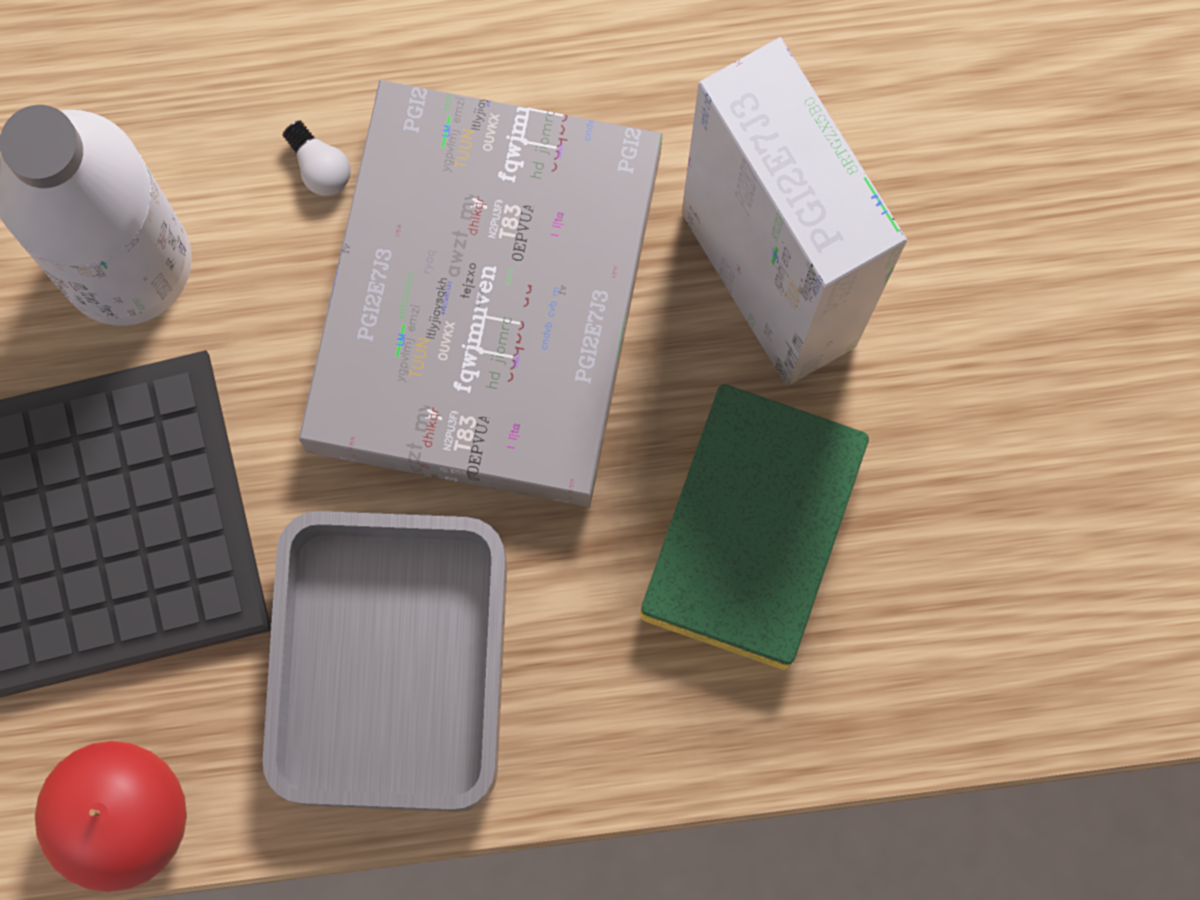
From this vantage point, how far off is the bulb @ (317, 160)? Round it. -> 108 centimetres
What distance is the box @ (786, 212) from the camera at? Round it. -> 91 centimetres
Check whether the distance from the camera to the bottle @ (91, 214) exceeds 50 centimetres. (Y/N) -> Y
